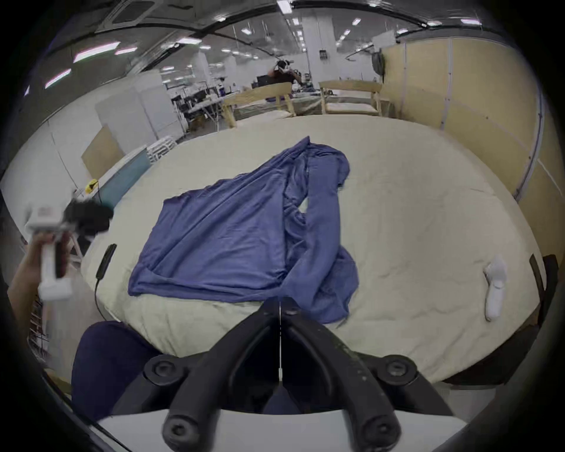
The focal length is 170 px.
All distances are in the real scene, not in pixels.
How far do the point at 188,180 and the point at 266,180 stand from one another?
1.137 feet

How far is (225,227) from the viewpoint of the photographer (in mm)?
345

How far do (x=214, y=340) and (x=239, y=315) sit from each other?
58 mm

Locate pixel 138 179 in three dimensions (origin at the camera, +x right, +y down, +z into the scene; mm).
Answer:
(-943, -306, 797)

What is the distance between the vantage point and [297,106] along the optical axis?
1.62 meters

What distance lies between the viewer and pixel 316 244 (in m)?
0.27

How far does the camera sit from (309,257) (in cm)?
25.4

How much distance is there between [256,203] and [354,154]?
1.171 ft

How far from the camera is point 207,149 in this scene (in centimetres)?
75.8

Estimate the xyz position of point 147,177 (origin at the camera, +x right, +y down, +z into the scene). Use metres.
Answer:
(-0.786, -0.285, 0.740)

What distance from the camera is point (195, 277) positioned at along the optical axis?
0.28 meters

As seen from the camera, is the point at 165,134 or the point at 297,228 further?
the point at 165,134

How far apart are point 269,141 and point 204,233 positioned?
0.49 m

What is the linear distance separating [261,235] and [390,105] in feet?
7.12

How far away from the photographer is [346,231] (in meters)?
0.29

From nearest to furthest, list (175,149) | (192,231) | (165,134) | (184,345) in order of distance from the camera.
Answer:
(184,345) → (192,231) → (175,149) → (165,134)

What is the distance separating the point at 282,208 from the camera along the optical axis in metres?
0.34

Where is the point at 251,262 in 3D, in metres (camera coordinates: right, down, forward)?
(-0.053, 0.062, 0.277)

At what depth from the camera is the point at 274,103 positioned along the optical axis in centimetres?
164.4

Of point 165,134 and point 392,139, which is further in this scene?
point 165,134

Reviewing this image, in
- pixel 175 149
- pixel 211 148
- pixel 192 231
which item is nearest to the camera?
pixel 192 231

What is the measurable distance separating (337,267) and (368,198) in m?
0.19

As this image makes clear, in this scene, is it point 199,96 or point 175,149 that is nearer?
point 175,149
